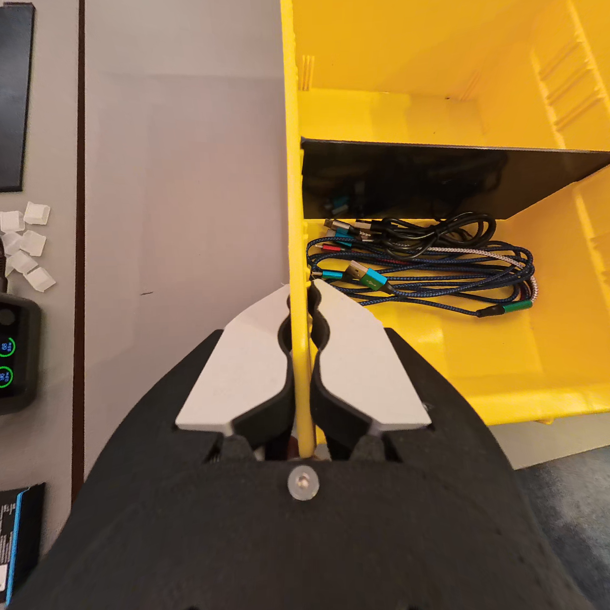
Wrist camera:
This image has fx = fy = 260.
In this image, the depth of the pale grey desk at (185, 185) is roughly 8.1 inches.
From the viewpoint of this photo, the black divider at (429, 178) is 6.3 inches away.
Going straight from the pale grey desk at (185, 185) to the black divider at (429, 178) covers 7.2 inches.
The distance from the lit screen at (15, 356) to pixel (363, 11) is 12.8 inches.
The distance from the camera to pixel (71, 479) is 6.5 inches.
In the comparison between the black panel at (13, 99) and pixel (363, 11), the closer to the camera is pixel (363, 11).
